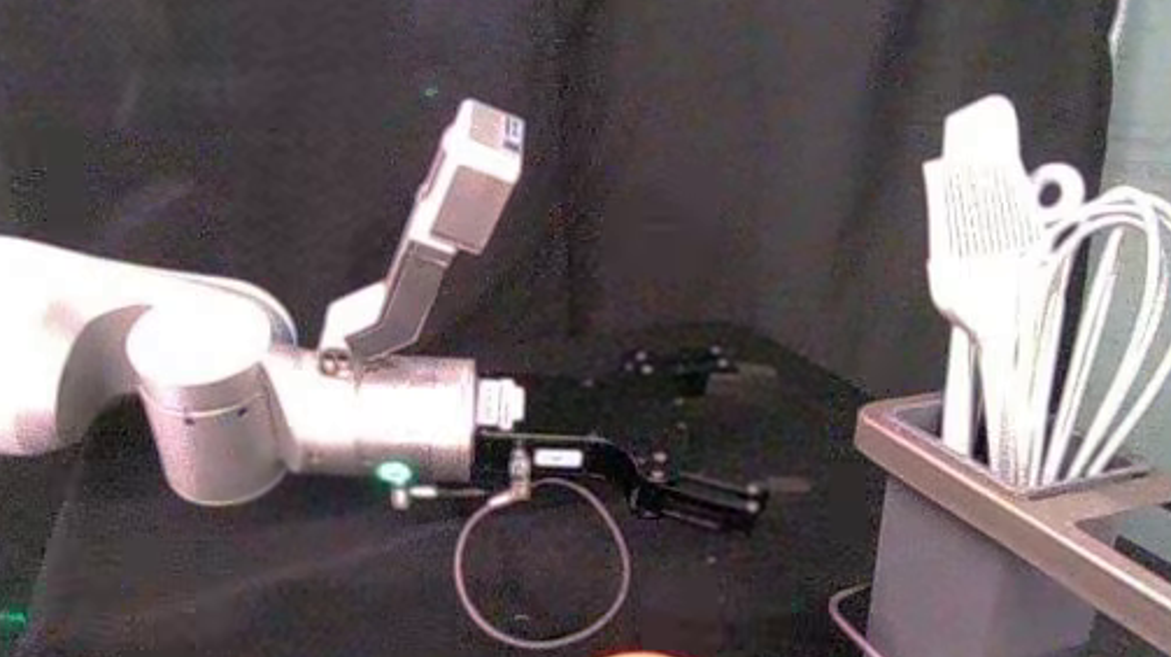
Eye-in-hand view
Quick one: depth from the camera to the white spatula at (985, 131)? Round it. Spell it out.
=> twenty-nine centimetres
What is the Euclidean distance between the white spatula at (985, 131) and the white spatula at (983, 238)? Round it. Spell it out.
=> five centimetres
